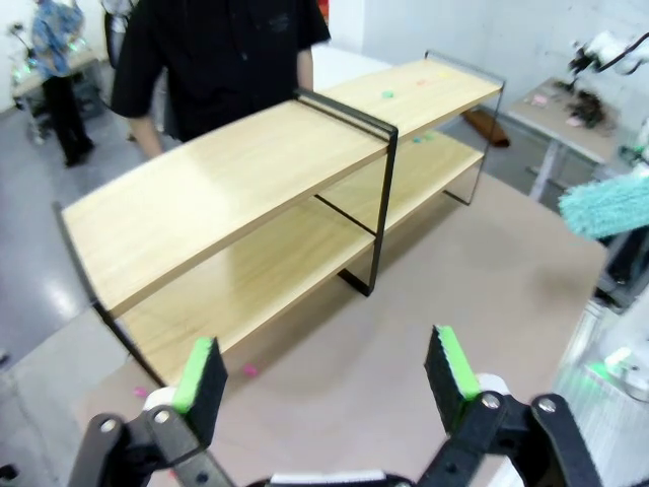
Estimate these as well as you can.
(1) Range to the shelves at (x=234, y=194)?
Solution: It's 395 mm away.
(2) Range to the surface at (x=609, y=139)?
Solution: It's 1490 mm away.
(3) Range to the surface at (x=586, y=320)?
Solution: It's 822 mm away.
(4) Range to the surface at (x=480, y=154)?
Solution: It's 802 mm away.
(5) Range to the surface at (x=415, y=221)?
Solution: It's 870 mm away.
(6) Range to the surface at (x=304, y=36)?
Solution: It's 842 mm away.
